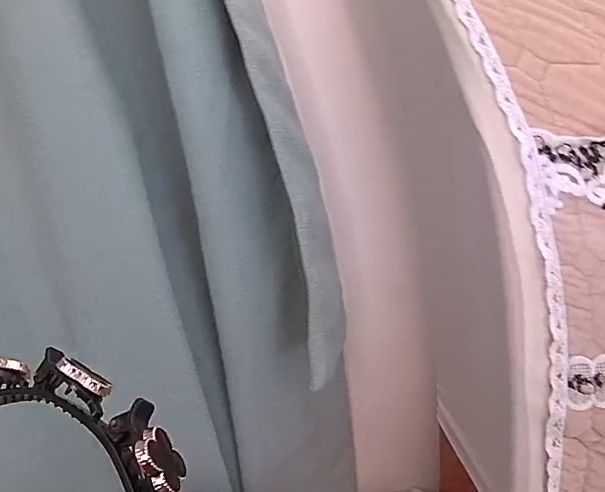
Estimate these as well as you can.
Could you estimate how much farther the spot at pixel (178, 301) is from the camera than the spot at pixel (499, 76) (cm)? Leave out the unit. 11.6
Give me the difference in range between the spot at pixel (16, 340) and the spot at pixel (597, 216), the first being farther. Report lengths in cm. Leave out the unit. 9.0
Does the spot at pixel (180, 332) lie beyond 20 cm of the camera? yes
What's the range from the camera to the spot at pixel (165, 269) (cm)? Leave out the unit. 41.1
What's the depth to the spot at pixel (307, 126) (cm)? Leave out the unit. 46.9
